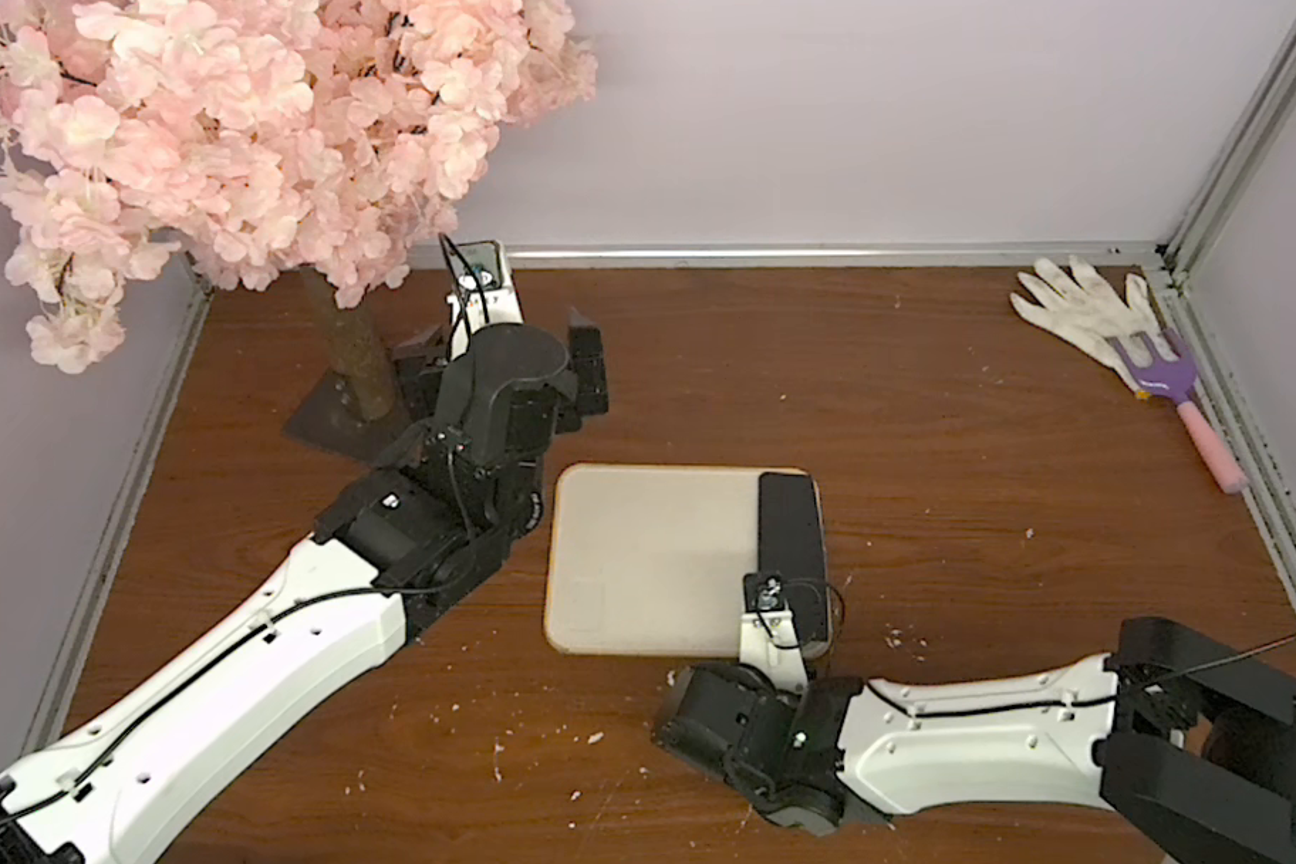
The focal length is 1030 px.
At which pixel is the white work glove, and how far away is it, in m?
(1075, 309), 1.179 m
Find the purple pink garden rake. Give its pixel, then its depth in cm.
(1171, 374), 111.1 cm
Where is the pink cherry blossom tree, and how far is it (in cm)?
(242, 9), 55.8 cm
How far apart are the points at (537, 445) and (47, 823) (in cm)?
28.1
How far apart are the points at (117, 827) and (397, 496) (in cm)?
19.9
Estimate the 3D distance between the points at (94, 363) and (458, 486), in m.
0.395
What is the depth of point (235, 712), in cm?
46.3
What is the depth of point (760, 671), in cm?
78.8
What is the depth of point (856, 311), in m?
1.190
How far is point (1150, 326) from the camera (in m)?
1.161
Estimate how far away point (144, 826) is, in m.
0.431
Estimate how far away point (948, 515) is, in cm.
102.0
